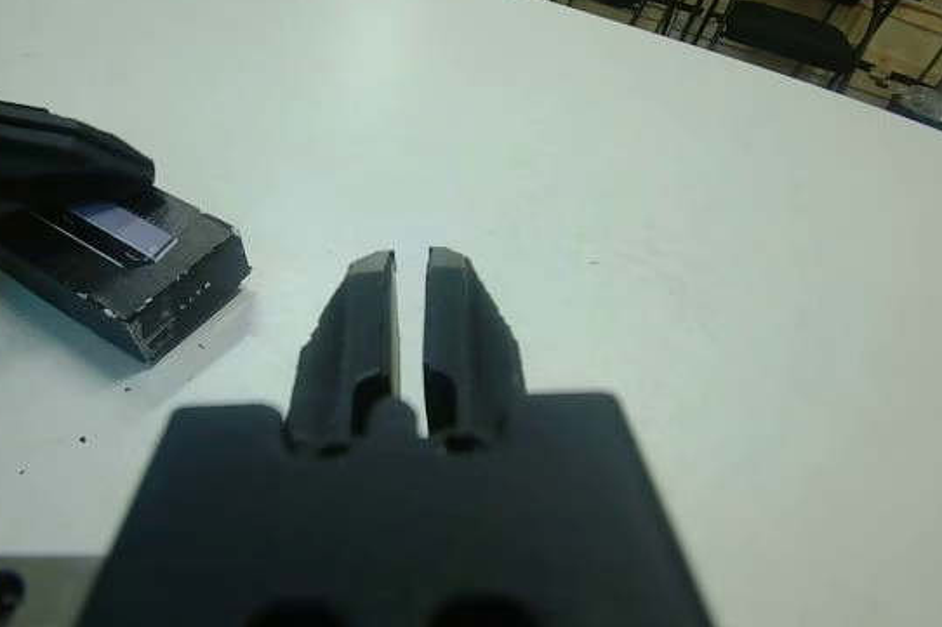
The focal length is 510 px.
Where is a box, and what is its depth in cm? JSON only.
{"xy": [141, 270], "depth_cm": 18.6}
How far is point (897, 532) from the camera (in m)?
0.178
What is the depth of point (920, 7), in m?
2.146
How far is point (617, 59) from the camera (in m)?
0.470
